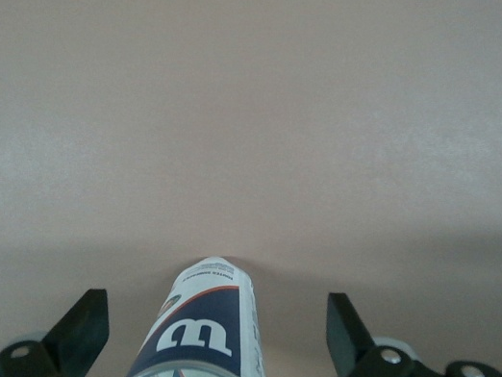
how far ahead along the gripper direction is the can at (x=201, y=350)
That'd be 0.020 meters.
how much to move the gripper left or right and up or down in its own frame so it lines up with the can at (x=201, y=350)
Shift 0.010 meters to the left and 0.029 meters down.
